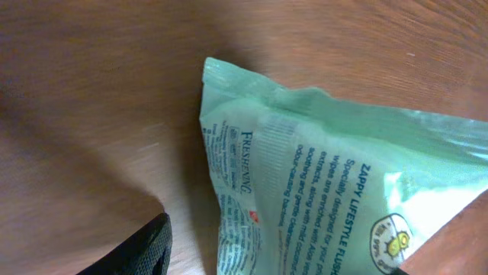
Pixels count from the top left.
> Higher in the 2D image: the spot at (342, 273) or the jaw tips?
the jaw tips
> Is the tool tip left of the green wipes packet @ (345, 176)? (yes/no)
yes
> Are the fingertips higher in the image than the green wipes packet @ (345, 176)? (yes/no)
no
